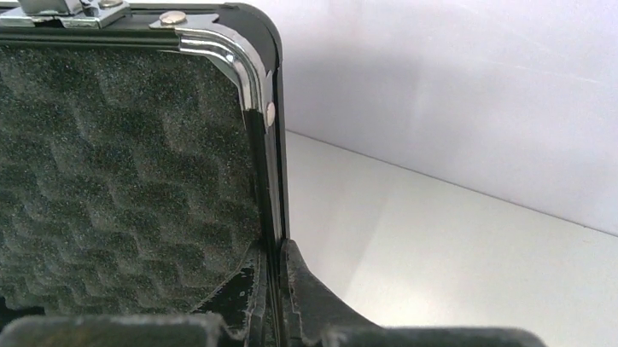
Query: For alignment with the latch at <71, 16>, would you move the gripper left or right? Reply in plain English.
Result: In the photo, the latch at <71, 16> is found to the left of the gripper.
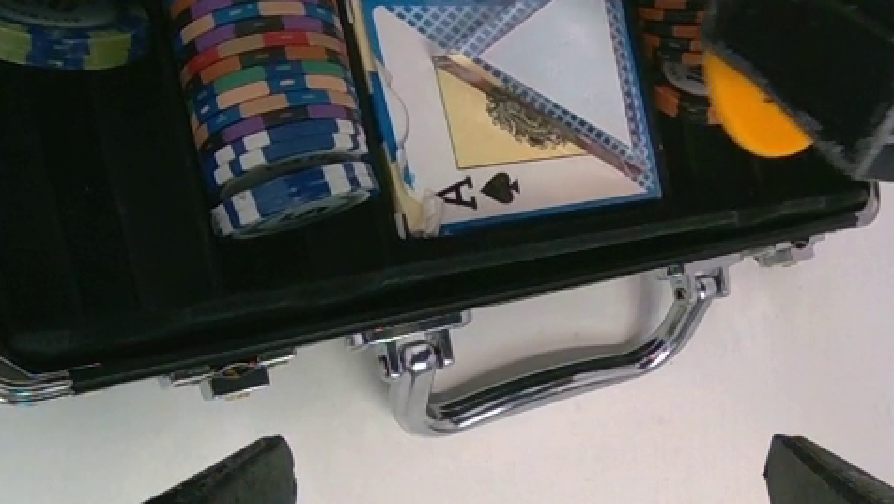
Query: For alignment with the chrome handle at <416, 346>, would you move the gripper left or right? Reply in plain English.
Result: In the photo, the chrome handle at <416, 346> is found to the left of the gripper.
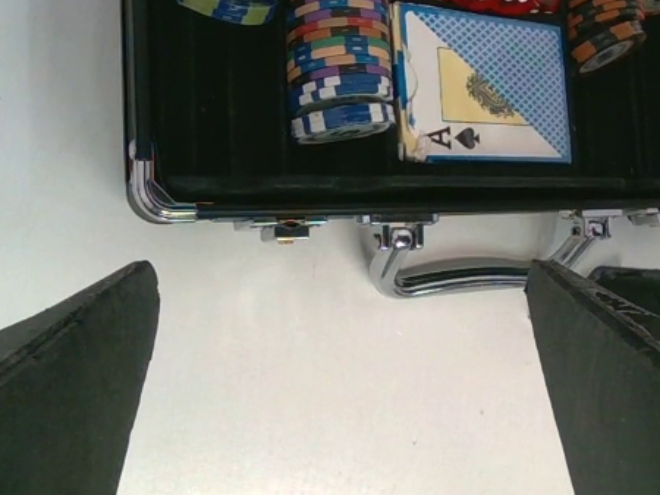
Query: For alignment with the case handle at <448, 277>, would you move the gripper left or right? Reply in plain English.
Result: In the photo, the case handle at <448, 277> is found to the right of the gripper.
